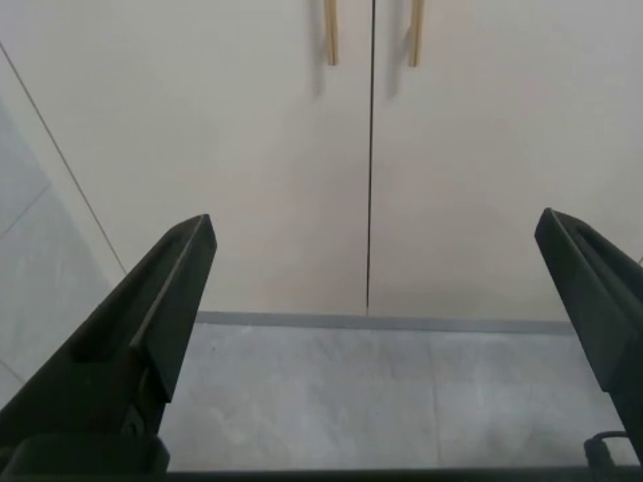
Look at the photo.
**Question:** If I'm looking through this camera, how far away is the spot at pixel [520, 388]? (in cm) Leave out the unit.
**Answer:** 72.2

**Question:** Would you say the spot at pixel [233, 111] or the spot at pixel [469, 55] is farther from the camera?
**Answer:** spot at pixel [233, 111]

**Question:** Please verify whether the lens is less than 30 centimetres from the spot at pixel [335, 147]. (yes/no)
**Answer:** no

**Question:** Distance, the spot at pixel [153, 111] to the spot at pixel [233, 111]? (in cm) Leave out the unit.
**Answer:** 9.4

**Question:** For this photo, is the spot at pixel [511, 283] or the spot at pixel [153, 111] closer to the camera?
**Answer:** spot at pixel [153, 111]

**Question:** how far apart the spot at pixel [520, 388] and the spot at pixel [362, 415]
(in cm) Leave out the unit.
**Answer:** 27.7

